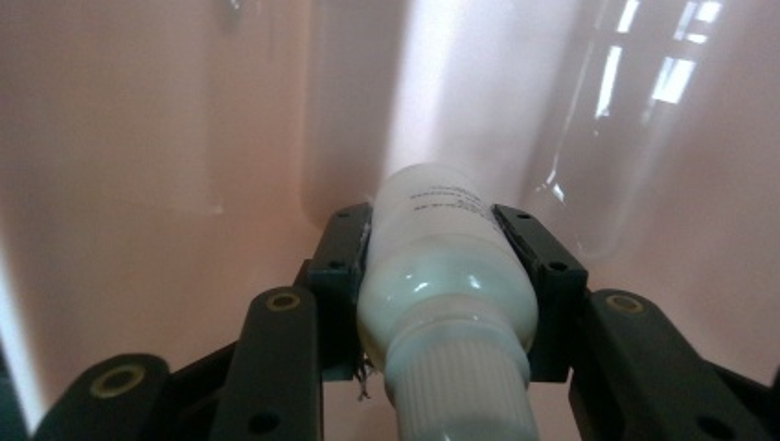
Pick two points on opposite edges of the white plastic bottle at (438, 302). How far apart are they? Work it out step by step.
True size ≈ 3.1 cm
Edges: (359, 302), (534, 302)
Size in pixels = 534 - 359 = 175 px
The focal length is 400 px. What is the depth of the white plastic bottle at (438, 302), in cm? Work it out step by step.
Distance from the camera = focal length × true size / size in pixels = 400 × 3.1 / 175 = 7.1 cm
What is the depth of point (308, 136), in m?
0.17
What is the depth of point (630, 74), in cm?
14.8
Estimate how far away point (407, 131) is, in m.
0.16
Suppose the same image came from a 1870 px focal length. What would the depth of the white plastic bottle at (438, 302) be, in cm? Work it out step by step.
Distance from the camera = focal length × true size / size in pixels = 1870 × 3.1 / 175 = 33.1 cm
